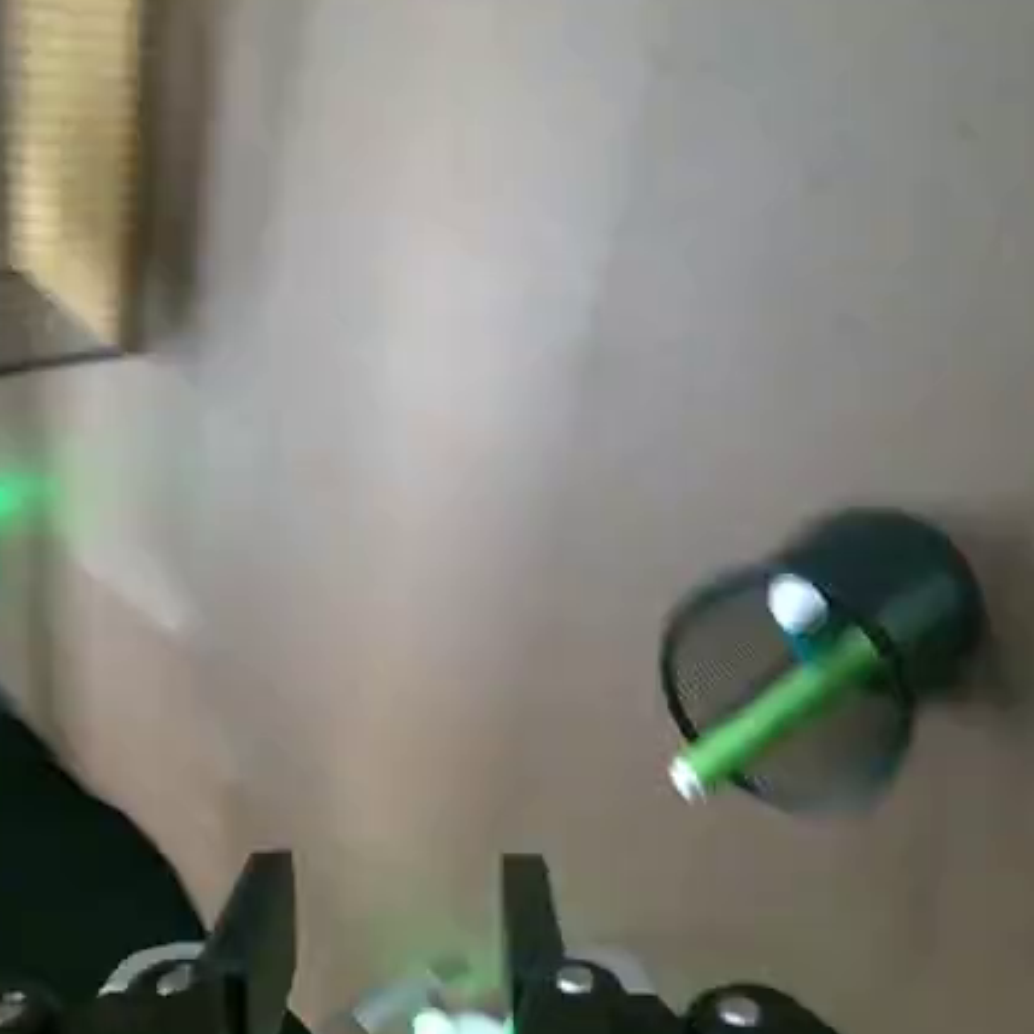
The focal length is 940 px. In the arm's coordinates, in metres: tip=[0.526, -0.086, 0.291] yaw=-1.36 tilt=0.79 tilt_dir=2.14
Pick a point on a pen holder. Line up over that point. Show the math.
Pen holder: at (825, 659)
Where the gripper would land: (951, 504)
Offset right in the picture: about -0.005 m
Offset up in the picture: about -0.031 m
Picture right, in the arm's axes = (cos(yaw), sin(yaw)) = (cos(-1.36), sin(-1.36)) = (0.209, -0.978)
Picture up, in the arm's axes = (-sin(yaw), cos(yaw)) = (0.978, 0.209)
Move = offset right * picture right + offset up * picture up = -0.005 * (0.209, -0.978) + (-0.031) * (0.978, 0.209) = (-0.031, -0.002) m
New position = tip + move = (0.526, -0.086) + (-0.031, -0.002) = (0.495, -0.088) m
Length of the move = sqrt((-0.031)^2 + (-0.002)^2) = 0.031 m
Lined up already (within 0.02 m)? 0.031 >= 0.02, so no
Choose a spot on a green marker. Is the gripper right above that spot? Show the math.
Green marker: at (770, 709)
Where the gripper would land: (951, 504)
Offset right in the picture: about -0.020 m
Offset up in the picture: about -0.055 m
Picture right, in the arm's axes = (cos(yaw), sin(yaw)) = (cos(-1.36), sin(-1.36)) = (0.209, -0.978)
Picture up, in the arm's axes = (-sin(yaw), cos(yaw)) = (0.978, 0.209)
Move = offset right * picture right + offset up * picture up = -0.020 * (0.209, -0.978) + (-0.055) * (0.978, 0.209) = (-0.058, 0.008) m
New position = tip + move = (0.526, -0.086) + (-0.058, 0.008) = (0.468, -0.078) m
Length of the move = sqrt((-0.058)^2 + 0.008^2) = 0.059 m
Lined up (within 0.02 m)? 0.059 >= 0.02, so no
